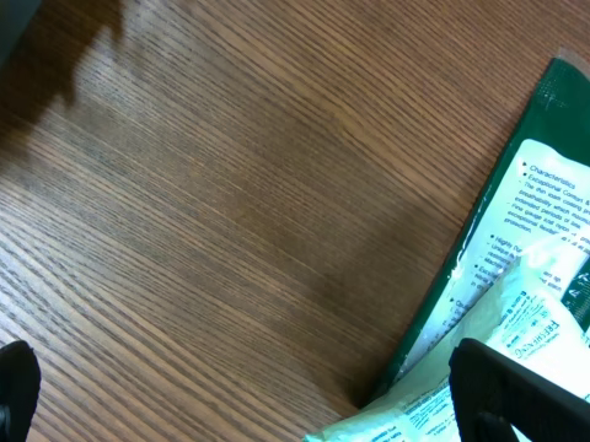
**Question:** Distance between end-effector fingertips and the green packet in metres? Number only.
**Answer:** 0.167

